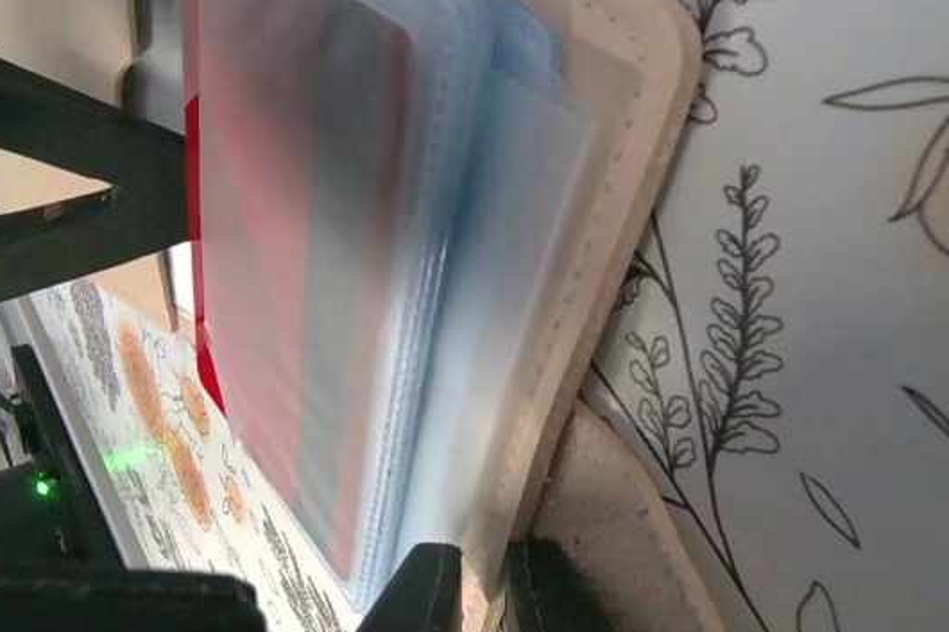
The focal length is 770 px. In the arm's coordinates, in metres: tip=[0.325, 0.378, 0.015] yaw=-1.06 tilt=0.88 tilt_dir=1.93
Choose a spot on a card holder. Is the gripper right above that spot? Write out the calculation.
Card holder: pixel (650, 106)
Going straight down, the gripper lands at: (495, 580)
Gap right in the picture ≈ 0.020 m
Gap up in the picture ≈ 0.058 m
Picture right, in the arm's axes = (cos(yaw), sin(yaw)) = (cos(-1.06), sin(-1.06)) = (0.489, -0.872)
Picture up, in the arm's axes = (-sin(yaw), cos(yaw)) = (0.872, 0.489)
Move = gap right · picture right + gap up · picture up = 0.020 · (0.489, -0.872) + 0.058 · (0.872, 0.489) = (0.060, 0.011) m
Target = tip + move = (0.325, 0.378) + (0.060, 0.011) = (0.385, 0.389) m
Length of the move = √(0.060² + 0.011²) = 0.061 m
Lined up (within 0.02 m)? 0.061 ≥ 0.02, so no
